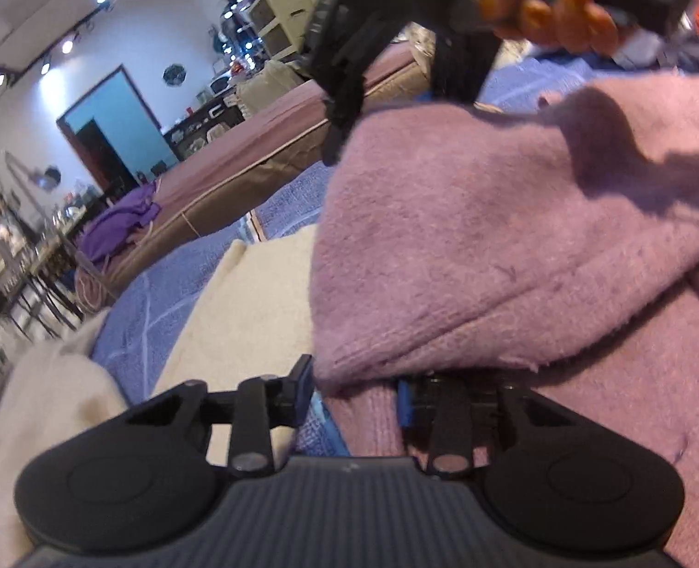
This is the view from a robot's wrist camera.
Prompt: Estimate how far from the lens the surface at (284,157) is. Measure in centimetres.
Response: 78.9 centimeters.

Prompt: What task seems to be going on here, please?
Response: Handling or folding laundry

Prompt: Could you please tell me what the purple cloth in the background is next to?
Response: The long padded brown piece of furniture

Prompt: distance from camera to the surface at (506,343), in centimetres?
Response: I'd say 10.6 centimeters.

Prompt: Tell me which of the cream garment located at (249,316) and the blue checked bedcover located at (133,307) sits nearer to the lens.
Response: the cream garment

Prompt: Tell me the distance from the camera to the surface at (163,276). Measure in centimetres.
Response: Around 39.1 centimeters.

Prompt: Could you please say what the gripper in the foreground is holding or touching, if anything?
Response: A pink fabric item

